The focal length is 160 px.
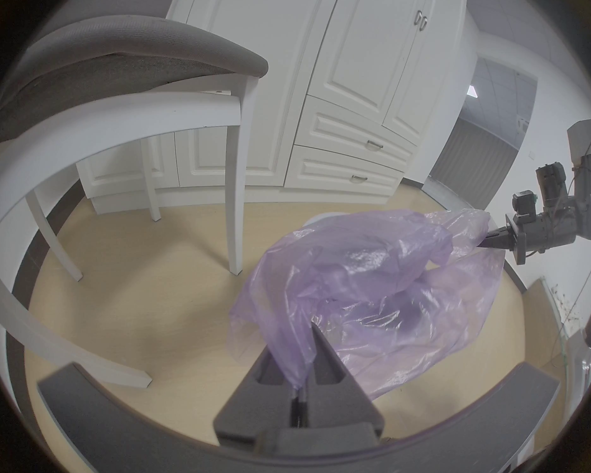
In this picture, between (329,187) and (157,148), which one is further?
(329,187)

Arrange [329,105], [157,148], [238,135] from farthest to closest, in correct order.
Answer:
[329,105] > [157,148] > [238,135]

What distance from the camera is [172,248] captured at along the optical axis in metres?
0.414

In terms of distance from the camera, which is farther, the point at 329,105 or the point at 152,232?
the point at 329,105

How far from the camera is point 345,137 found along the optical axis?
0.596m

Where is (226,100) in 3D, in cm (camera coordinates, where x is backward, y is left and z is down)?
(-14.9, 8.1, -15.9)

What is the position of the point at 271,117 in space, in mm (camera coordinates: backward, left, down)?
(-460, 79, -389)

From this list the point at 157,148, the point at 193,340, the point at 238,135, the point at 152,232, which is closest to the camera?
the point at 238,135

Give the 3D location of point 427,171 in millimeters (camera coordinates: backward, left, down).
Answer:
(-1897, -1947, -964)

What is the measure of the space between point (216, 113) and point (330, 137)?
54.7cm

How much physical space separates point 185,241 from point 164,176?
9.66 inches

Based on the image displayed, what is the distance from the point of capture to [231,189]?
25.9 centimetres

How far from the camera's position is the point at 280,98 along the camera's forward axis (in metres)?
0.425

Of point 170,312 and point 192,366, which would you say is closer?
point 192,366

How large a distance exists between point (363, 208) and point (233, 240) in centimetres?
82.1

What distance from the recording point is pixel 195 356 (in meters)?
0.245

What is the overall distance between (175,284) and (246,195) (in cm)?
43.6

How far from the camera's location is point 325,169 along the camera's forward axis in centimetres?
68.2

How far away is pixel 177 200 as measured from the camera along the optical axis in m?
0.532

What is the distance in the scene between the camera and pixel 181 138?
0.396 metres

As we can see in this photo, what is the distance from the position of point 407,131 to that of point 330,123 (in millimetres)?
500

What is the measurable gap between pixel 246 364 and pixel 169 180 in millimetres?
596

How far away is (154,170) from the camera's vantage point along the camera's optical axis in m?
0.419
